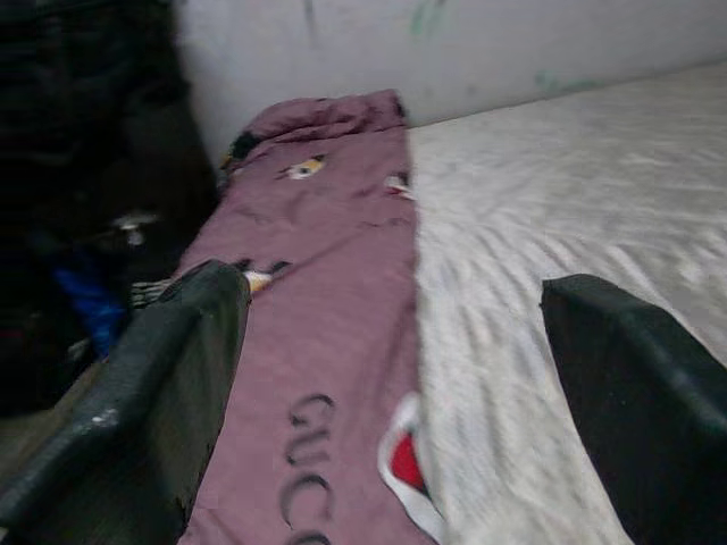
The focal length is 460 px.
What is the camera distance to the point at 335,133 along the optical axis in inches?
49.62

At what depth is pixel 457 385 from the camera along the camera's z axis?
0.47 metres

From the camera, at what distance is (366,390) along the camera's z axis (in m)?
0.45

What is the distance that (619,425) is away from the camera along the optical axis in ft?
0.25

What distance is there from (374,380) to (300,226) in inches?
17.84

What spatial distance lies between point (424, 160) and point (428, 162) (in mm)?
18

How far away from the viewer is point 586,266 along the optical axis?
1.938 feet

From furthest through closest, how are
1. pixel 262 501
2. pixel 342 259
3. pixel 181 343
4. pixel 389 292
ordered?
pixel 342 259
pixel 389 292
pixel 262 501
pixel 181 343

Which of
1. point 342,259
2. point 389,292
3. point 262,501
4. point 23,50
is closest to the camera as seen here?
point 262,501

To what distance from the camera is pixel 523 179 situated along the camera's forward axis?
86.1 cm

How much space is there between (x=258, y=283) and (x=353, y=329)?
0.23 m

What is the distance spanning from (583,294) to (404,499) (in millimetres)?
313

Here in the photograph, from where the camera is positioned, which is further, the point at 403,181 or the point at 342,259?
the point at 403,181

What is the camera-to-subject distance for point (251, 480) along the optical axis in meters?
0.40

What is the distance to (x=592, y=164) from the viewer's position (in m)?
0.85

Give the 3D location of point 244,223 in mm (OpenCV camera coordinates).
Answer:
(-234, -91, 917)

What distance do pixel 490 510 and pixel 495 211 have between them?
519 millimetres

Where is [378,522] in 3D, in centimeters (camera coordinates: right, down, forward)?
(1.1, 18.6, 34.1)

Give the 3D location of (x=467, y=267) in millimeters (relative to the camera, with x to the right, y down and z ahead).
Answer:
(145, -3, 649)

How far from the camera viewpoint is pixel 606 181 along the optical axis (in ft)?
2.57

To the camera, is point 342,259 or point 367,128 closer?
point 342,259

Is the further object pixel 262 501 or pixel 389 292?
pixel 389 292

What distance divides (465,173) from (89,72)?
773mm
